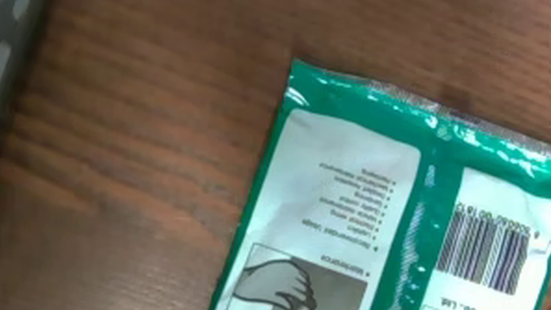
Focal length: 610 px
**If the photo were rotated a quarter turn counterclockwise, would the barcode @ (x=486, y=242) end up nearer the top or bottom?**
top

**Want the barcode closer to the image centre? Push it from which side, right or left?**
right

